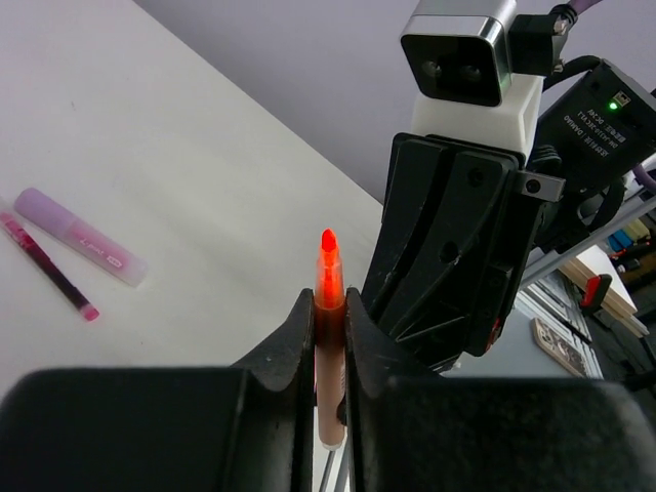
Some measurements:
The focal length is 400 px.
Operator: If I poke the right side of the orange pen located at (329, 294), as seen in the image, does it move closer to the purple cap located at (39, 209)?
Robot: Yes.
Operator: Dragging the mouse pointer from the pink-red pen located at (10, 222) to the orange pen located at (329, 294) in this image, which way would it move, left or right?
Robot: Right.
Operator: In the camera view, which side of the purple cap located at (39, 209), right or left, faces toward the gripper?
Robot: Right.
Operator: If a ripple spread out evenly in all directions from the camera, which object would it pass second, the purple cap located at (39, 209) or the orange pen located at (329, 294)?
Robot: The purple cap.
